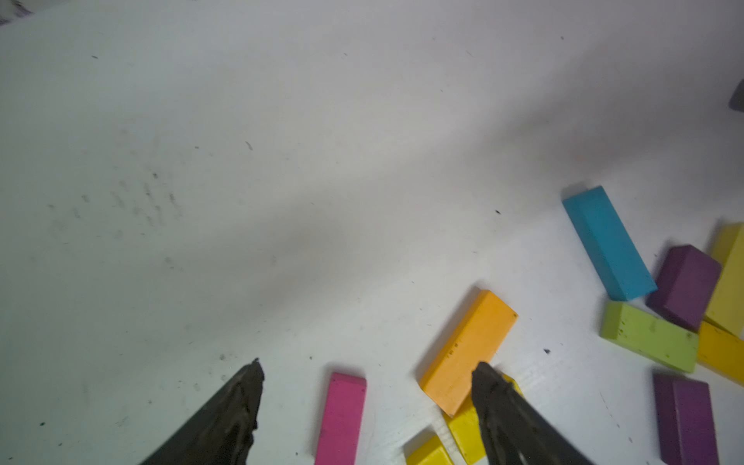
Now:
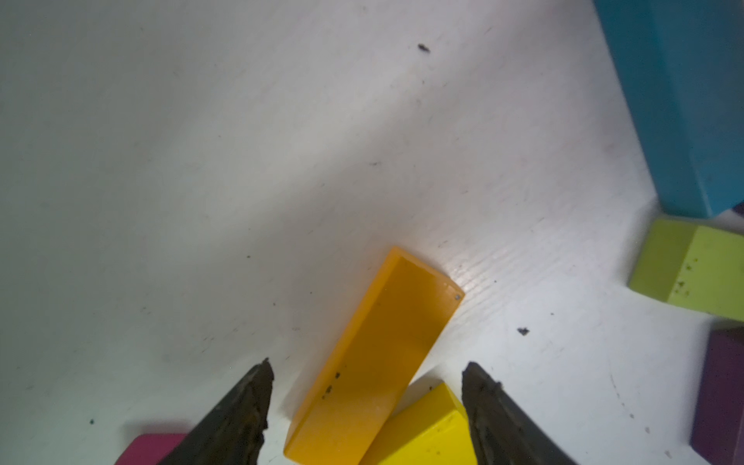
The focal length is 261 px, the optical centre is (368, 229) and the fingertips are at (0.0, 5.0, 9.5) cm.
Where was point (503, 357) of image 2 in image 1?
[537, 366]
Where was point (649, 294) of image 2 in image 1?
[608, 337]
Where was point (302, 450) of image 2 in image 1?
[431, 388]
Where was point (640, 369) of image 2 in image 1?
[617, 391]
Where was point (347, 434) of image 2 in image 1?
[456, 384]
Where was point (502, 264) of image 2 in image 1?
[533, 311]
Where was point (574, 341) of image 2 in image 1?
[575, 363]
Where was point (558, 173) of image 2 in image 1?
[557, 272]
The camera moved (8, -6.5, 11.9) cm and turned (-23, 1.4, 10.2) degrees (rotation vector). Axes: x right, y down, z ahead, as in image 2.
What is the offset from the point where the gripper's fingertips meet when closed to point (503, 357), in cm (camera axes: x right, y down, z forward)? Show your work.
In image 1: (537, 366)
Lens distortion: small
With the camera's turn undone = (537, 366) rotated by (23, -1.4, -10.2) degrees = (524, 223)
Disparity in y = 223 - 357 = -134 px
Pixels from centre = 223 - 229 = -6 px
Depth = (focal length · move down - pixels from centre · move ahead) / disparity = (261 · (-6.5) - (-6) · 11.9) / (-134) = (-1696.5 - (-71.4)) / (-134) = -1625.1 / (-134) = 12.1 cm
Right of the camera ≈ 6.2 cm
Down from the camera ≈ 5.6 cm
From the fingertips = (right, down, depth) - fingertips = (6.2, 5.6, 12.1) - (0.0, 5.0, 9.5) = (6.2, 0.6, 2.6) cm
If I closed now, would that point be between the fingertips? no
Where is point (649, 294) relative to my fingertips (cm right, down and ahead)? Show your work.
In image 1: (608, 337)
Lens distortion: small
With the camera's turn undone = (608, 337) rotated by (23, -1.4, -10.2) degrees = (591, 186)
Disparity in y = 186 - 294 = -108 px
Pixels from centre = 186 - 229 = -43 px
Depth = (focal length · move down - pixels from centre · move ahead) / disparity = (261 · (-6.5) - (-43) · 11.9) / (-108) = (-1696.5 - (-511.7)) / (-108) = -1184.8 / (-108) = 11.0 cm
Right of the camera ≈ 11.9 cm
Down from the camera ≈ 2.6 cm
From the fingertips = (right, down, depth) - fingertips = (11.9, 2.6, 11.0) - (0.0, 5.0, 9.5) = (11.9, -2.4, 1.5) cm
If I closed now, would that point be between the fingertips? no
